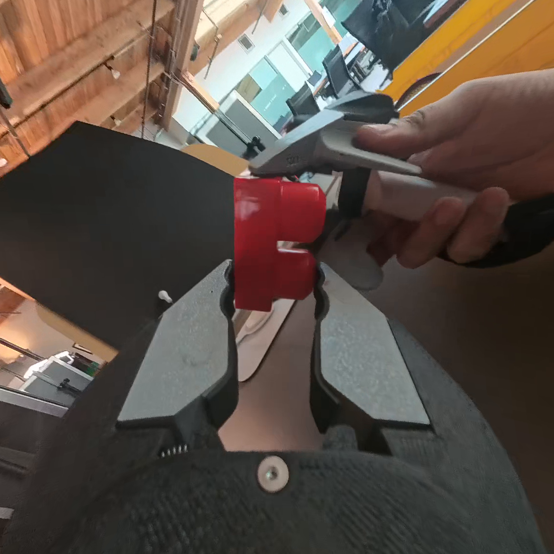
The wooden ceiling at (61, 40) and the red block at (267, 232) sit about 203.2 inches from each other.
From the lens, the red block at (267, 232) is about 4.7 inches away.
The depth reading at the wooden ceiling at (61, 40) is 134.7 inches.
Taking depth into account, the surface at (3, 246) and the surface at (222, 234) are 11.2 inches apart.
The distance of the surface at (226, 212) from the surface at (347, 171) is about 9.4 inches.
